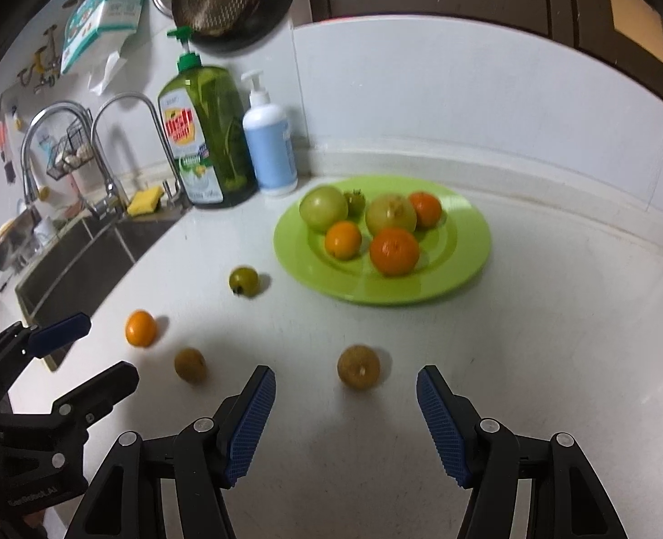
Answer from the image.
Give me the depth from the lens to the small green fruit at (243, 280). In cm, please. 24
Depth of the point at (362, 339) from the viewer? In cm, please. 20
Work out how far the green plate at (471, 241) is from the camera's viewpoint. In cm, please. 24
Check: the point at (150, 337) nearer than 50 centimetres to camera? Yes.
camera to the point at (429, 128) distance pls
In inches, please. 13
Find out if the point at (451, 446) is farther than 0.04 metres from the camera Yes.
